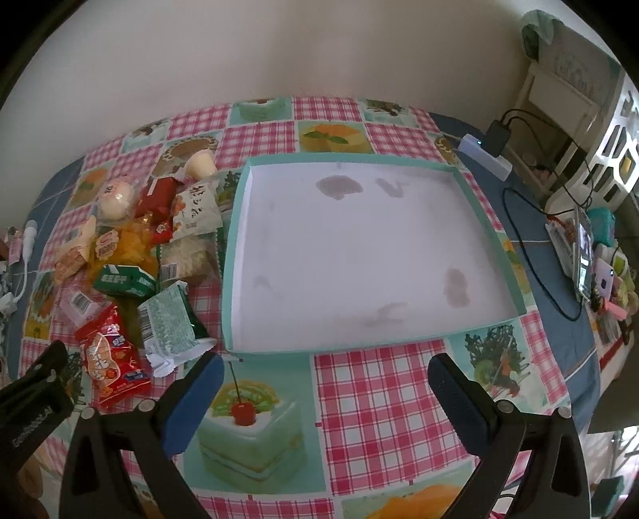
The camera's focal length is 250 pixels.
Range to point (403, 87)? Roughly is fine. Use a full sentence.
The distance between the camera and point (403, 87) comes out to 40 centimeters.

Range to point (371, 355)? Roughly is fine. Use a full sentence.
The distance between the camera and point (371, 355) comes out to 20 centimeters.

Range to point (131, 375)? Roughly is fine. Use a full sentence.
The distance between the camera and point (131, 375) comes out to 16 centimeters.

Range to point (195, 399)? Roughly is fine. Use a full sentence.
The distance between the camera and point (195, 399) comes out to 7 centimeters.

